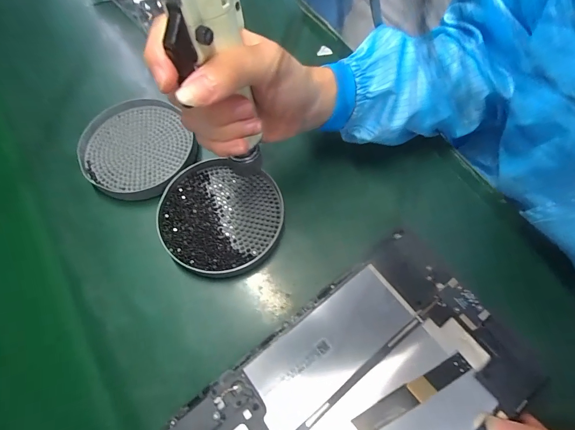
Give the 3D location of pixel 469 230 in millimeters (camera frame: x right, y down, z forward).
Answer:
(181, 16, 326)

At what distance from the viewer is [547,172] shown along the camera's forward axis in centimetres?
26.1

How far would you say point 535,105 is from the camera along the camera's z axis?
0.255m

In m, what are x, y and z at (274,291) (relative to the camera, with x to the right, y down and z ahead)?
(-0.011, 0.070, 0.298)

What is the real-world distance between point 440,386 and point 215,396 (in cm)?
16.3

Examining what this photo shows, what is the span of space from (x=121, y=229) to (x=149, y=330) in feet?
0.333

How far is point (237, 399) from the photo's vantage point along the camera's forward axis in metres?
0.235

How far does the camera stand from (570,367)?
236mm

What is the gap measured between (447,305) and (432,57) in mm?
217

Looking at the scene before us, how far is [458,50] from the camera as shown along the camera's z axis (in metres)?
0.301

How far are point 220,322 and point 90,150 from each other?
0.226 m

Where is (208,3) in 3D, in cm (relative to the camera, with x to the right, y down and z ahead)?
(-4.1, -10.9, 16.9)

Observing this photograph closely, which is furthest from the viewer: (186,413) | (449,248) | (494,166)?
(494,166)

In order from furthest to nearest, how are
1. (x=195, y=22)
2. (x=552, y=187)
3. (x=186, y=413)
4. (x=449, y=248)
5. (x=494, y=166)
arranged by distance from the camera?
1. (x=494, y=166)
2. (x=449, y=248)
3. (x=552, y=187)
4. (x=186, y=413)
5. (x=195, y=22)

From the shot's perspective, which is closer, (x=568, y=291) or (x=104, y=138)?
(x=568, y=291)

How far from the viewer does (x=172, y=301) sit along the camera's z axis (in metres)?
0.288

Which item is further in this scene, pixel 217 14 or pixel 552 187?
pixel 552 187

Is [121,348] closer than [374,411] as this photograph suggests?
No

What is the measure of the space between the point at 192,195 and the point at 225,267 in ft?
0.267

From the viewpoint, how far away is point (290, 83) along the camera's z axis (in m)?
0.212

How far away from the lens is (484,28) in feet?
0.980

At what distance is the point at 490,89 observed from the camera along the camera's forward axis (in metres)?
0.308

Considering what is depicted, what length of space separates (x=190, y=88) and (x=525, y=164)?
0.912ft
